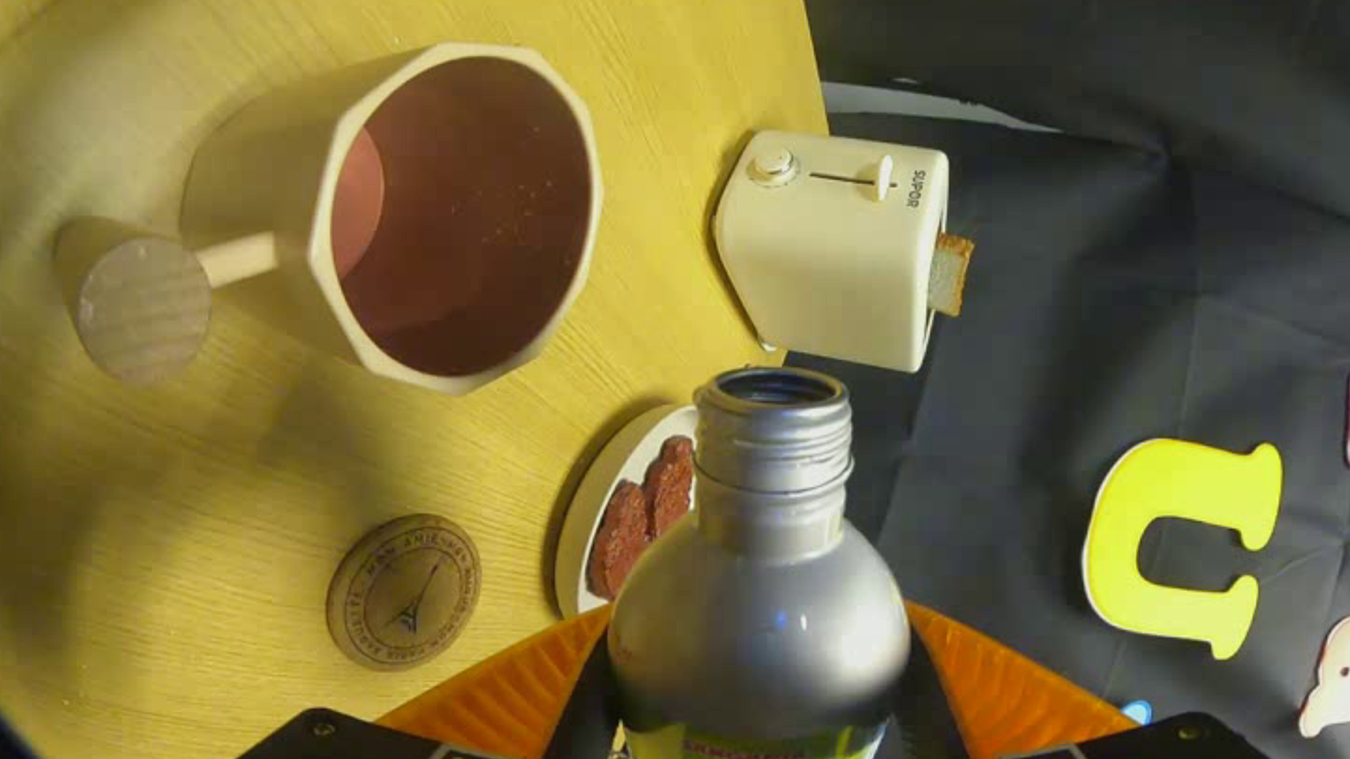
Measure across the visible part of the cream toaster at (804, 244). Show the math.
True size ≈ 15.6 cm
Opposite edges: (714, 232), (933, 262)
Apparent size = √((933 - 714)² + (262 - 232)²) = 221 px
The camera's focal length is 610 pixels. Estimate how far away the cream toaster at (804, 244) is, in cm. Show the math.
Depth = focal length · true size / apparent size = 610 · 15.6 / 221 = 43.1 cm
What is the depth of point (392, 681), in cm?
20.9
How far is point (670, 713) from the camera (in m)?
0.100
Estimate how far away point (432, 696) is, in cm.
8.9
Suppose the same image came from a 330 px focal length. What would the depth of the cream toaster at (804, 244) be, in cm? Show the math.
Depth = focal length · true size / apparent size = 330 · 15.6 / 221 = 23.3 cm
